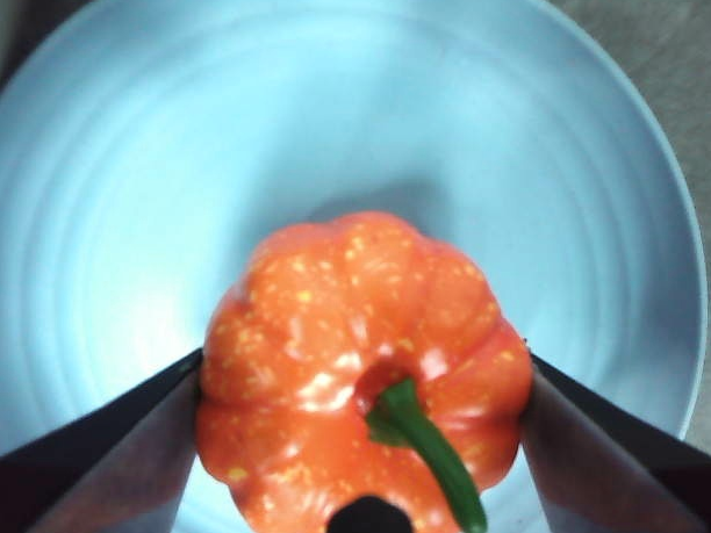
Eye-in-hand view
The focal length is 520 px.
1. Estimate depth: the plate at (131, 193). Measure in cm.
15 cm
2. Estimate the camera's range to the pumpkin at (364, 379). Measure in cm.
10 cm
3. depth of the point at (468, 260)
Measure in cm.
12 cm
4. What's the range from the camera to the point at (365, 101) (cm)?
15 cm
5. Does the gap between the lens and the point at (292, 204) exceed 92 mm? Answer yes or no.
yes
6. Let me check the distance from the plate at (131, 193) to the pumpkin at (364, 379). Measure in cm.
9 cm
